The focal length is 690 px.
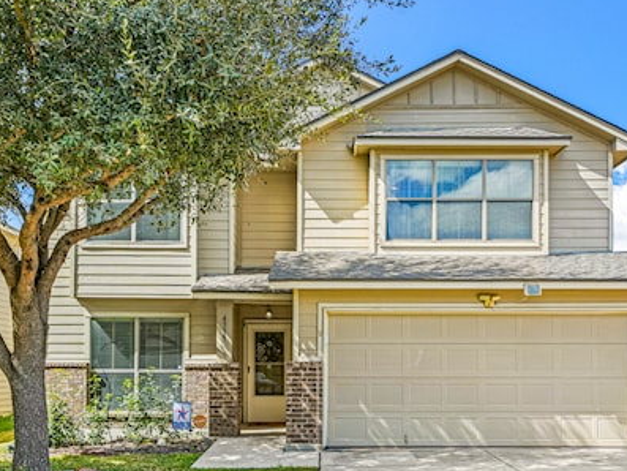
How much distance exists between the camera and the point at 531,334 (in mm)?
10765

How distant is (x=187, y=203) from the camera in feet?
33.7

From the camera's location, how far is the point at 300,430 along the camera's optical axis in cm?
1049

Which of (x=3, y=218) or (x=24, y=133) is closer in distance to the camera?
(x=24, y=133)

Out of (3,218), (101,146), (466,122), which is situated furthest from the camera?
(466,122)

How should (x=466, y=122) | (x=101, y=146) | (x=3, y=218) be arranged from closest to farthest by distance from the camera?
(x=101, y=146) < (x=3, y=218) < (x=466, y=122)

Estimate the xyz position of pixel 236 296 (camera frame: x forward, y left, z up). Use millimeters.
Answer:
(11553, 1281, -1013)

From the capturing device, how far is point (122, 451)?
35.3 ft

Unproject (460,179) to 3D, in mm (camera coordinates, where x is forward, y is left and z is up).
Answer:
(11512, -2468, 940)

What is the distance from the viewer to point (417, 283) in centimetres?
1025

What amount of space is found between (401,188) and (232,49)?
5.44 metres

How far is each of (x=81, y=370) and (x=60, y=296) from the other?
1379mm

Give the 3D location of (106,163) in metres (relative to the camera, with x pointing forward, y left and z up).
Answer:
(6.38, 1.88, 0.65)

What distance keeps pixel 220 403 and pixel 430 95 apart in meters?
6.55

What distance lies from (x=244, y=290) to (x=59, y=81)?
566 cm

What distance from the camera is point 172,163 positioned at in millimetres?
7037

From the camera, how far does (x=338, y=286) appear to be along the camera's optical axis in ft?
33.6

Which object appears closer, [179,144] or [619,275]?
[179,144]

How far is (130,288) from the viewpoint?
12097 millimetres

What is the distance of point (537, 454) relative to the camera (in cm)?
992

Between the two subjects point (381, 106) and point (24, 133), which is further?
point (381, 106)

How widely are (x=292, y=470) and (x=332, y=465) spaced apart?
0.60 metres

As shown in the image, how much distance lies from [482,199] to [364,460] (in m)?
4.70
